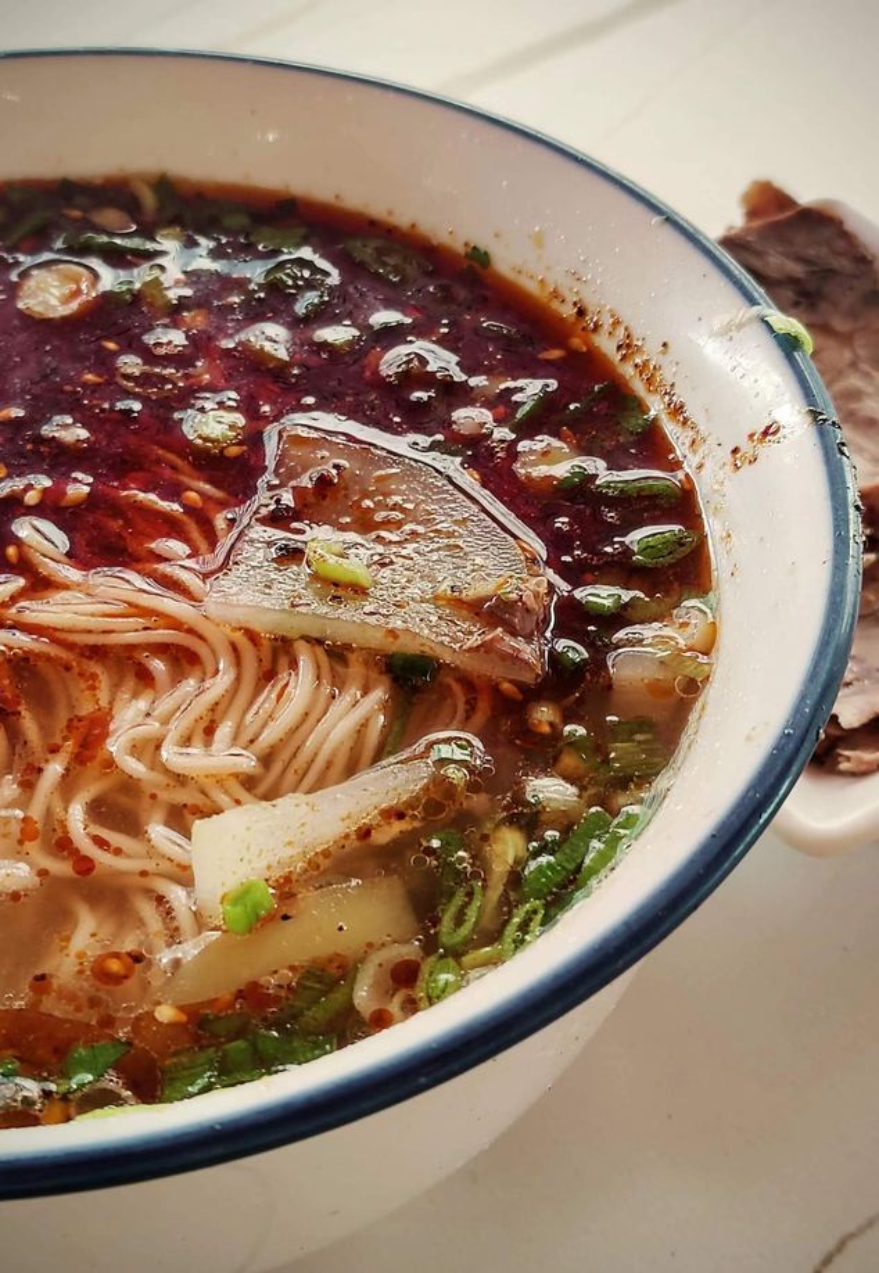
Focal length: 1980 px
For this image, determine the depth of the white radish slice at x=300, y=938. Give it in inches. Roughly is fine. Answer in JSON.
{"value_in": 12}
What is the depth value of the point at x=675, y=1057 in inches? Roughly is fine. Answer in JSON.
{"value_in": 13}
Distance, the point at x=56, y=406 to the white radish slice at x=300, y=938 in inches? Roughly is fine. Answer in JSON.
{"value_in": 5}
How far back from the lens is the point at x=718, y=1061 in inches? Roughly is fine. Answer in JSON.
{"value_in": 13}
Find the distance between the point at x=56, y=406 and the camera. Give it in inches. Roughly is fine. Answer in JSON.
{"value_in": 15}
i need the depth for the point at x=497, y=541
Give it in inches. Roughly is fine. Answer in JSON.
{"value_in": 14}
